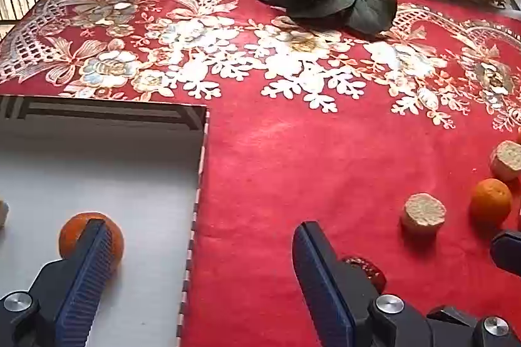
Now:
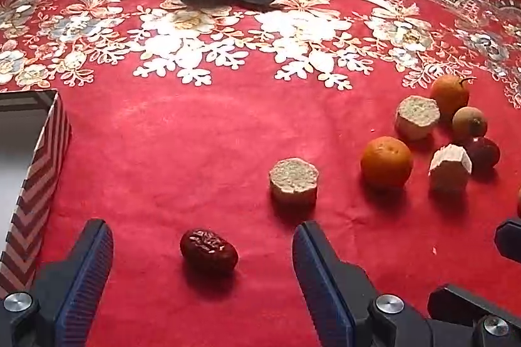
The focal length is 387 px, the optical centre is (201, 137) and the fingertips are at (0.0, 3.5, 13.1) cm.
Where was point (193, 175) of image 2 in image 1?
[334, 201]
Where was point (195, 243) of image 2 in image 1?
[355, 269]
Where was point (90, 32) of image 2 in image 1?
[205, 42]
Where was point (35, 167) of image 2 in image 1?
[201, 190]
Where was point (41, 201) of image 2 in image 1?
[196, 222]
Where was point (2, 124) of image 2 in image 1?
[133, 134]
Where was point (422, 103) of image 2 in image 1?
[515, 148]
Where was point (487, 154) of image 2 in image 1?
out of view
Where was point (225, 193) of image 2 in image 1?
[364, 222]
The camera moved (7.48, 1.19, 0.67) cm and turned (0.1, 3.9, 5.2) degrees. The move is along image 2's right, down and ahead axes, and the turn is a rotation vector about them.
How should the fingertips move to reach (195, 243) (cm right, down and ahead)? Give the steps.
Same point in image 1: (355, 269)
Lens distortion: too large to triangulate
Depth ≈ 17.8 cm
Right of the camera = (x - centre x) * depth / focal length = (195 - 201) * 17.8 / 387 = -0.3 cm
Down from the camera = (y - centre y) * depth / focal length = (243 - 137) * 17.8 / 387 = 4.9 cm
From the fingertips = (right, down, depth) - fingertips = (-0.3, 4.9, 17.8) - (0.0, 3.5, 13.1) = (-0.3, 1.4, 4.7) cm
Would the fingertips close on that exact spot? no
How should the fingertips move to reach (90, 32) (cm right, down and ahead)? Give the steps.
Same point in image 1: (205, 42)
Lens distortion: too large to triangulate
Depth ≈ 33.7 cm
Right of the camera ≈ -10.2 cm
Down from the camera ≈ -9.6 cm
From the fingertips = (right, down, depth) - fingertips = (-10.2, -9.6, 33.7) - (0.0, 3.5, 13.1) = (-10.2, -13.1, 20.6) cm
Would the fingertips close on that exact spot? no
